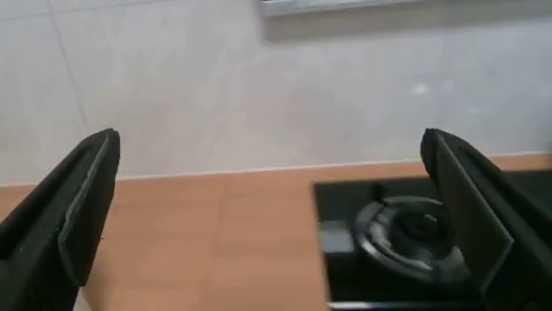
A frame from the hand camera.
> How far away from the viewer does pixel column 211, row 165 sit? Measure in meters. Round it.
0.94 meters
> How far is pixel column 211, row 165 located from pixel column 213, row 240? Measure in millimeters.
265 millimeters
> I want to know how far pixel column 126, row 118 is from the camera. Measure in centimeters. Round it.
88 centimeters
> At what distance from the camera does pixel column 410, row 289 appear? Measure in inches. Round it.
24 inches
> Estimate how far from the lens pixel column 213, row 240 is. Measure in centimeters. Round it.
72 centimeters
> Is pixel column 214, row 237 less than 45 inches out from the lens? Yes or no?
yes
